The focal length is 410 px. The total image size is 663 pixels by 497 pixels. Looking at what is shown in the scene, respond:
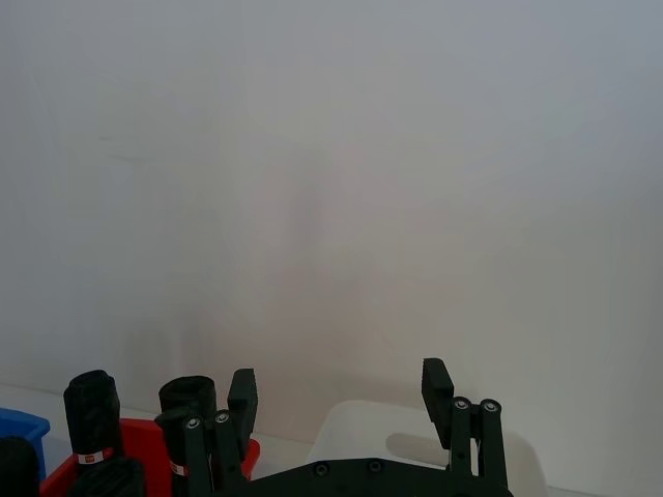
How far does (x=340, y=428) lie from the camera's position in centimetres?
41.4

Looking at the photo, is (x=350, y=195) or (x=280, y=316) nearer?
(x=350, y=195)

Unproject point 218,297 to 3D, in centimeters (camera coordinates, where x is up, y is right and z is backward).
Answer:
(-6.0, -13.8, -50.5)

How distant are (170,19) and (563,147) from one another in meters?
0.421

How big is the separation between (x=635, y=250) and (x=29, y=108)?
692 millimetres

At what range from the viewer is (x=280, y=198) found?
0.455 m

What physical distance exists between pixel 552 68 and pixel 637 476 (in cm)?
44.2

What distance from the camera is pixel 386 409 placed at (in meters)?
0.426

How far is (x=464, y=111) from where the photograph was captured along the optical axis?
39.2 centimetres

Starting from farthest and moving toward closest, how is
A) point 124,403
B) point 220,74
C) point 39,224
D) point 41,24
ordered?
point 124,403, point 39,224, point 41,24, point 220,74

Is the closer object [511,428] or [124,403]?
[511,428]

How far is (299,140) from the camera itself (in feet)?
1.425

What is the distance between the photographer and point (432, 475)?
105 mm

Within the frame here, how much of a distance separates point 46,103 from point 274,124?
0.958ft

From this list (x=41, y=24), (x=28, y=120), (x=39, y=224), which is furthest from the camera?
(x=39, y=224)

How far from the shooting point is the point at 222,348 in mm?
523

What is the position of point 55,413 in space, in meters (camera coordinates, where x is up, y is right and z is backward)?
(-0.232, -0.386, -0.568)

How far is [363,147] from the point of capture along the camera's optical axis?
42.2cm

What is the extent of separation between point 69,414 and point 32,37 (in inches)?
16.81

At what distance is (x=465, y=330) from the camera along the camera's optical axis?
0.446m

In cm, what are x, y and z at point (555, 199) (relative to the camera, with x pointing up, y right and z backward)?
(4.8, 21.9, -39.3)

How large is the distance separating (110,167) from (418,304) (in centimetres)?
40.1

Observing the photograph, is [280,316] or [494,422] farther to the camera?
[280,316]
